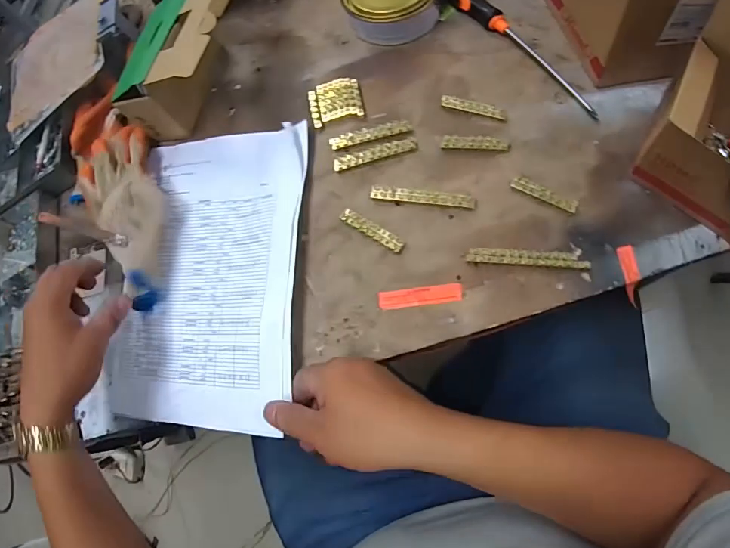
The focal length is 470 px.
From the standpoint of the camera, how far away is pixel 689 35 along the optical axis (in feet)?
1.05

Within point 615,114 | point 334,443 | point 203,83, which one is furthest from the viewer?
point 203,83

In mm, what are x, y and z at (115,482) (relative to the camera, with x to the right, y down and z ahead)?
(-720, 563, 1080)

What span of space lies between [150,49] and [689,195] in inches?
20.85

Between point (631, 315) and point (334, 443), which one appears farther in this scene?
point (631, 315)

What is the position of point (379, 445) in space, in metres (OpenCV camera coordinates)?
(0.008, 0.116, 0.301)

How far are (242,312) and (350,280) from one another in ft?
0.34

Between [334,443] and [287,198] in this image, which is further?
[287,198]

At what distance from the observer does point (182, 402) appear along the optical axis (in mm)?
403

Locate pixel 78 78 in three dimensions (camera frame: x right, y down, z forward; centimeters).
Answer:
(-36.9, -24.7, 47.1)

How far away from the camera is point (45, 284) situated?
32.9 cm

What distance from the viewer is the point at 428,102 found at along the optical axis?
439 millimetres

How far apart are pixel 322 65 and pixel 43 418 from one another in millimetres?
439

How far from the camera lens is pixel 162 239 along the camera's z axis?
1.512 feet

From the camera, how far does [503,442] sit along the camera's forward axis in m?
0.29

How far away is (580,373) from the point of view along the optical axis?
480mm

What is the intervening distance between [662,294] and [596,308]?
0.52 metres

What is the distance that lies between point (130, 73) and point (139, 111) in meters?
0.06

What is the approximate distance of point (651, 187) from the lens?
0.38 metres

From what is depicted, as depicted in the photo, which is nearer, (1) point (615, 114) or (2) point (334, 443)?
(2) point (334, 443)

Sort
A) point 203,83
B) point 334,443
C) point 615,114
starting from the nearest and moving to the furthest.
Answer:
1. point 334,443
2. point 615,114
3. point 203,83

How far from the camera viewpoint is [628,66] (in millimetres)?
366

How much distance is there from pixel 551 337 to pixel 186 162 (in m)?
0.46
